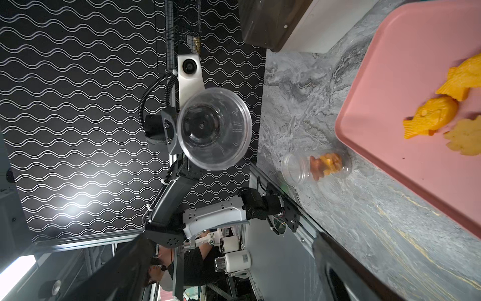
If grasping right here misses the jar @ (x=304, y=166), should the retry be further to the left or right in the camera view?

right

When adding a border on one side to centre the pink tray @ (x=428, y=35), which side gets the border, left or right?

right

